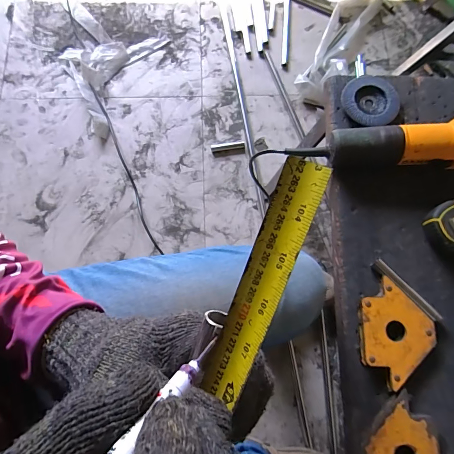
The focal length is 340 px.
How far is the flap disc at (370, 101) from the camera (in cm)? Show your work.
Edge pixels: (340, 101), (400, 101)
Real size: about 10.2 cm
Size in pixels = 400 - 340 = 60 px
Depth = focal length * real size / size in pixels = 340 * 10.2 / 60 = 57.8 cm
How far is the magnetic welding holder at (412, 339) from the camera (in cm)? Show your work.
Edge pixels: (361, 299), (424, 359)
Real size: about 12.3 cm
Size in pixels = sqrt((424 - 361)^2 + (359 - 299)^2) = 87 px
Depth = focal length * real size / size in pixels = 340 * 12.3 / 87 = 48.1 cm
